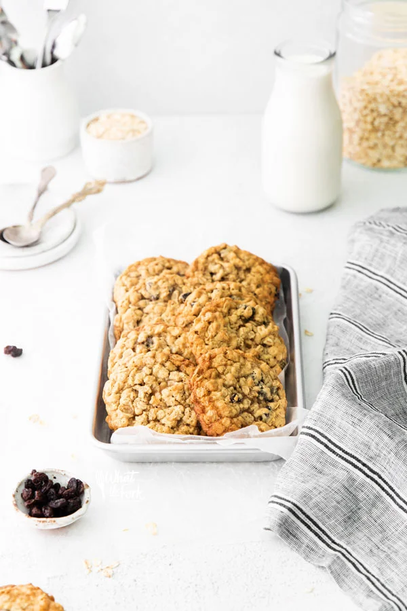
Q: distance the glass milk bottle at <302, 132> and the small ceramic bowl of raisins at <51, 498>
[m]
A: Around 0.483 meters, point to point.
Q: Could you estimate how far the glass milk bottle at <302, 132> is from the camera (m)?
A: It's 1.118 meters away.
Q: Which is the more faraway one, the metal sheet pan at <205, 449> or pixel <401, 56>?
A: Pixel <401, 56> is farther.
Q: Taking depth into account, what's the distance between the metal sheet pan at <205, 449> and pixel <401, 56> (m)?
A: Roughly 0.563 meters.
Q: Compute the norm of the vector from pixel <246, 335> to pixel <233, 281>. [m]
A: Close to 0.077 meters.
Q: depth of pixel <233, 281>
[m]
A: It's roughly 0.982 meters from the lens.
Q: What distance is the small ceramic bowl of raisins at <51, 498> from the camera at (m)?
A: Approximately 0.835 meters.
